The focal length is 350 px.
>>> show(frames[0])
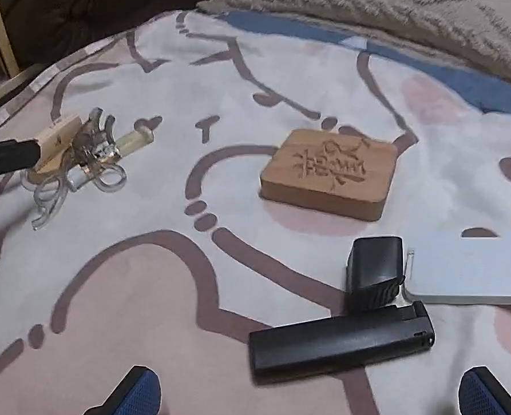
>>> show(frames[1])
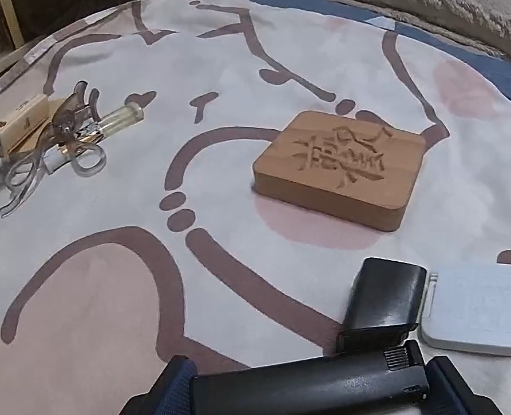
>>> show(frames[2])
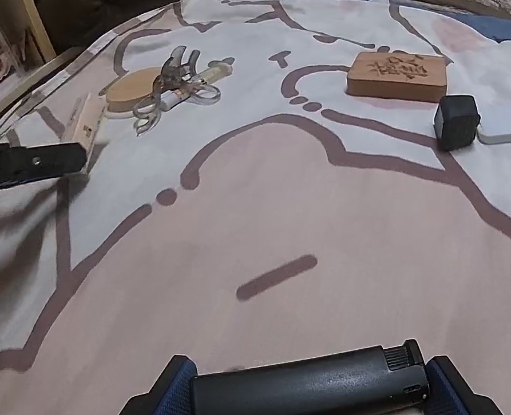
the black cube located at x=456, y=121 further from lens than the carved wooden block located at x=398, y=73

No.

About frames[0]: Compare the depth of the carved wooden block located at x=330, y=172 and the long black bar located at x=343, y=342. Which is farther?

carved wooden block

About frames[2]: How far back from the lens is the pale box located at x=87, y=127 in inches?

8.7

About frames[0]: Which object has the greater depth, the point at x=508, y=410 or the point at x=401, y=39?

point at x=401, y=39

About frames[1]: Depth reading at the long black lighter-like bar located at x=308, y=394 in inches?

3.6

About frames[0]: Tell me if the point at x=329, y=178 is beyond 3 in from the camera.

Yes.

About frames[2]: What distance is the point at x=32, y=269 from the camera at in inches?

7.0

